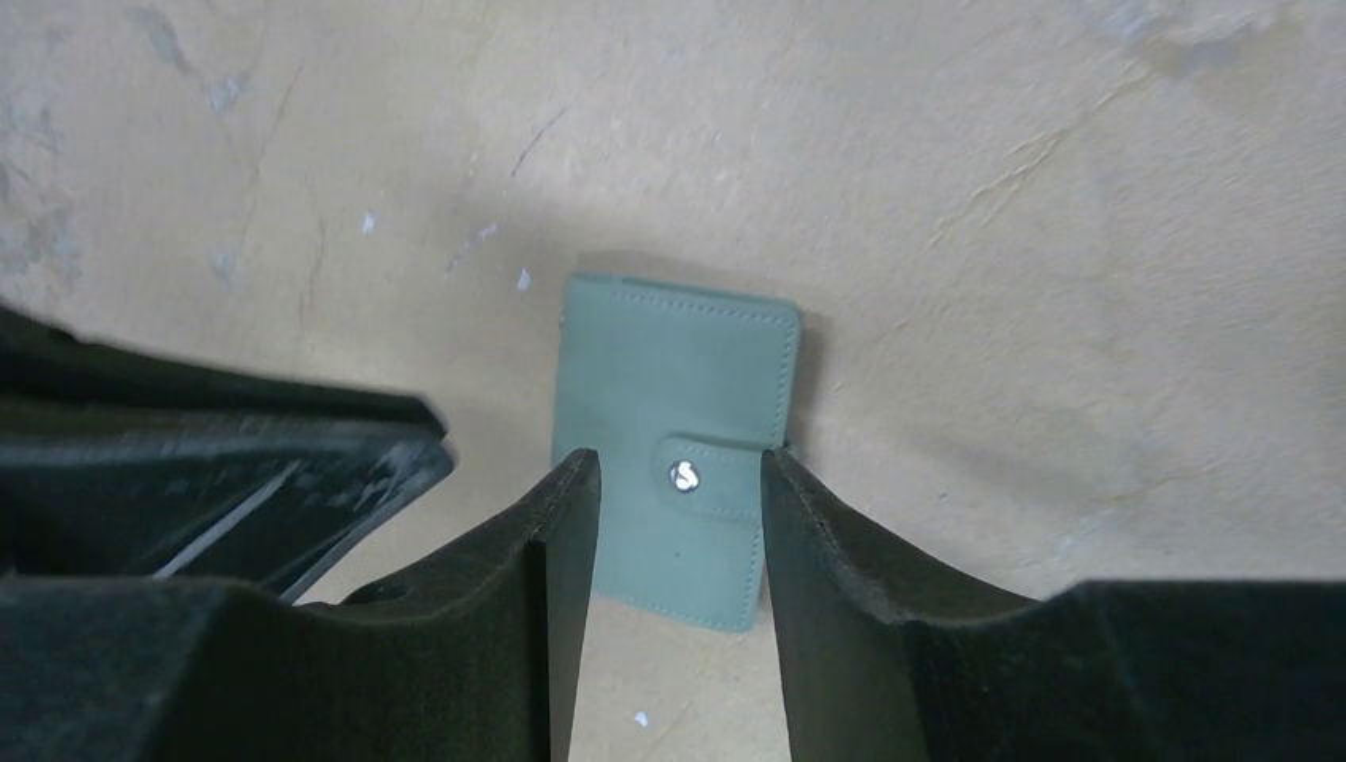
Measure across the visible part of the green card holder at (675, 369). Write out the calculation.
Physical size ≈ 10.4 cm
Edges: (638, 606), (686, 285)
Apparent size = √((686 - 638)² + (606 - 285)²) = 325 px
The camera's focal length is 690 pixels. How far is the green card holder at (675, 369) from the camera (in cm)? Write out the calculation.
Depth = focal length · physical size / apparent size = 690 · 10.4 / 325 = 22.1 cm
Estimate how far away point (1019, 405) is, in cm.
18.8
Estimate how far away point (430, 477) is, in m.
0.165
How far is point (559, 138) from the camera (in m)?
0.223
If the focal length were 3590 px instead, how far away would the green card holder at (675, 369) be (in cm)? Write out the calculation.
Depth = focal length · physical size / apparent size = 3590 · 10.4 / 325 = 114.9 cm
